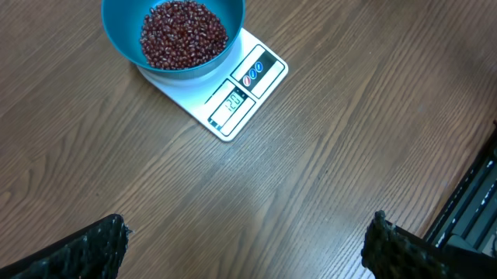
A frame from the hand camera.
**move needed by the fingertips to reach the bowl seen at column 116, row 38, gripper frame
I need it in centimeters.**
15.6 centimetres to the left, 5.1 centimetres up and 24.5 centimetres forward in the gripper frame.

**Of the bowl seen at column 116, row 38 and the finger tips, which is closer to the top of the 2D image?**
The bowl seen at column 116, row 38 is closer to the top edge than the finger tips.

